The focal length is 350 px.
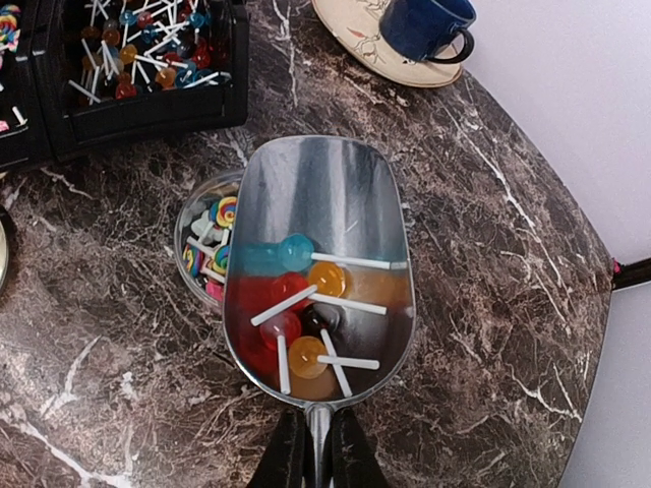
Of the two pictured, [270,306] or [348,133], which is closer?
[270,306]

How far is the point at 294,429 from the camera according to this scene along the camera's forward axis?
79 mm

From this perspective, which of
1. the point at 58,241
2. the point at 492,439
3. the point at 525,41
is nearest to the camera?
the point at 58,241

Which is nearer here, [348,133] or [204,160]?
[204,160]

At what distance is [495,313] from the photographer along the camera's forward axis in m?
0.311

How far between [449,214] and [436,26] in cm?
20.0

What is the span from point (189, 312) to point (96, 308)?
0.211 ft

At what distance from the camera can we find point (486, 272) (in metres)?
0.321

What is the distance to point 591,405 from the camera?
1.117 ft

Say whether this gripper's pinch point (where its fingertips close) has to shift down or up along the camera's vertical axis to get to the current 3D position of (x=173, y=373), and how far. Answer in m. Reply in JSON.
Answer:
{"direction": "down", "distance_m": 0.031}

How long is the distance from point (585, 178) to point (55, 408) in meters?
0.684

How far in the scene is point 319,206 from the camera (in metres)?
0.146

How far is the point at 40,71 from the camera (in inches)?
4.90

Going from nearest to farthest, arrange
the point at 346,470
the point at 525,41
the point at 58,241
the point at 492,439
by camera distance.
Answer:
the point at 346,470
the point at 58,241
the point at 492,439
the point at 525,41

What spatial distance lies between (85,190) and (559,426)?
535 mm

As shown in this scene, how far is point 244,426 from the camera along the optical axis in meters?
0.206

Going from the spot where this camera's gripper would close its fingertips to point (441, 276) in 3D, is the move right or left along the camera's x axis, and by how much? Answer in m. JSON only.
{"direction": "right", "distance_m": 0.112}

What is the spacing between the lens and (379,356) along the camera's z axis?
11.0cm

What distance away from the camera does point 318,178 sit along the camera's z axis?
0.481 feet

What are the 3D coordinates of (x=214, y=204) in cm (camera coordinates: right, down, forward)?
(-6.6, -2.6, 21.8)

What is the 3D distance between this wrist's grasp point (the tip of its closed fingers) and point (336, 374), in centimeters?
1.8

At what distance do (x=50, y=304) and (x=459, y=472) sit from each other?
352 millimetres

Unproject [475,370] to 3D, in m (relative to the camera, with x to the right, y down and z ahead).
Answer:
(0.147, 0.116, 0.284)

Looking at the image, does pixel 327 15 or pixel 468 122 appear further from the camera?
pixel 468 122

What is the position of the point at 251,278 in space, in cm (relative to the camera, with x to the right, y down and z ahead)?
(-2.3, 1.2, 12.4)

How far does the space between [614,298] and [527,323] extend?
29.1 cm

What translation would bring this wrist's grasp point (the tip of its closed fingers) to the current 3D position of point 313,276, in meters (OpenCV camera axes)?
(-0.001, -0.040, 0.039)
